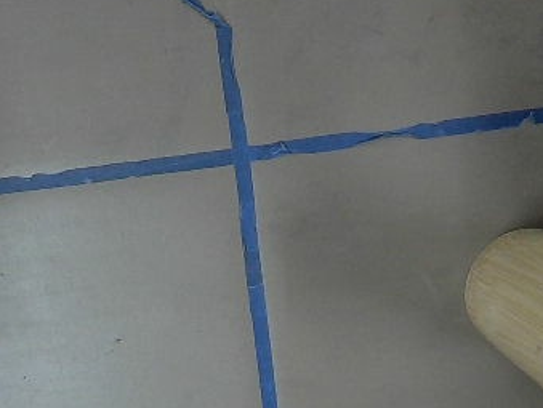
camera-to-point at (106, 112) distance (mm)	456
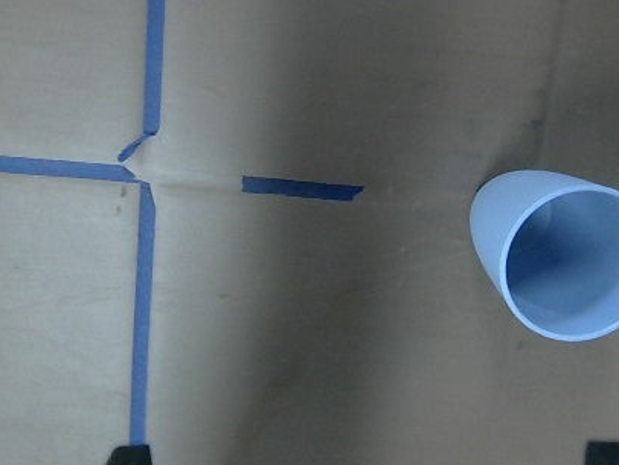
camera-to-point at (384, 174) distance (mm)	432
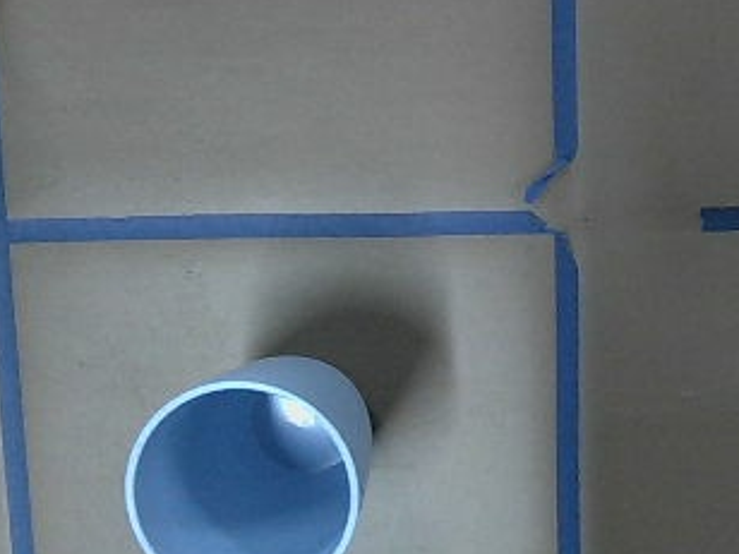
camera-to-point at (25, 20) distance (mm)	480
